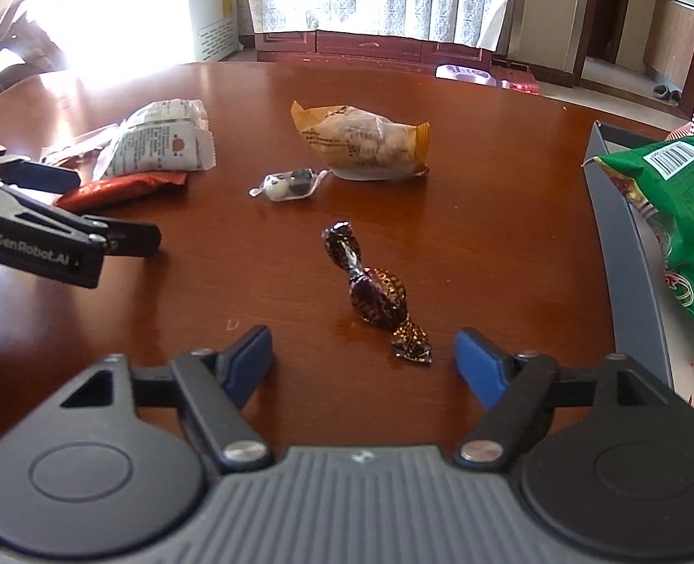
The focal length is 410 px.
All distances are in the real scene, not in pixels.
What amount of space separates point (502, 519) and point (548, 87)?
239.4 centimetres

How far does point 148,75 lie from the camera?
0.465m

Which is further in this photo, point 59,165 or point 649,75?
point 649,75

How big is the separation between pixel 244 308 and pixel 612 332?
191mm

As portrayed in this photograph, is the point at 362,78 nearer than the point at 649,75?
Yes

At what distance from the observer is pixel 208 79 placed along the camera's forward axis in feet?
1.408

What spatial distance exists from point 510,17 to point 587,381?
2.351m

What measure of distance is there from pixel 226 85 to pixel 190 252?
291 millimetres

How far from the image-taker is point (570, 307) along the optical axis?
0.190 m

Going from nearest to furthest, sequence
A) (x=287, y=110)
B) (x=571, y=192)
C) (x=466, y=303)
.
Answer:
1. (x=466, y=303)
2. (x=571, y=192)
3. (x=287, y=110)

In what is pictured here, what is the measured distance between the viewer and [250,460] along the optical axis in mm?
61

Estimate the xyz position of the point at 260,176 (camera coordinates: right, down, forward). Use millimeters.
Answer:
(-62, -74, 274)

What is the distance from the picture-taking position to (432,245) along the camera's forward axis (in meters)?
0.224

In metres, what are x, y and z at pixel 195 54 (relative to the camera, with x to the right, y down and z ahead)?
(-0.791, -1.124, 1.684)

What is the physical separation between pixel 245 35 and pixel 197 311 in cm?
248.9

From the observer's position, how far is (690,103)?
1.780m

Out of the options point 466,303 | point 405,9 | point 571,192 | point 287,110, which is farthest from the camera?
point 405,9

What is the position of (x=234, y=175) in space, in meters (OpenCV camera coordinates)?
(-0.082, -0.076, 0.275)

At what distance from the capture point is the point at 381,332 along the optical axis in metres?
0.184

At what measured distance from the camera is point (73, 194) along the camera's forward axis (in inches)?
9.45

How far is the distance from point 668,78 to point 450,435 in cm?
363.5

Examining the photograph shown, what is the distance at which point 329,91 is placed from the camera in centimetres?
38.7

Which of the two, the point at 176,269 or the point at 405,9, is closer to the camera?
the point at 176,269
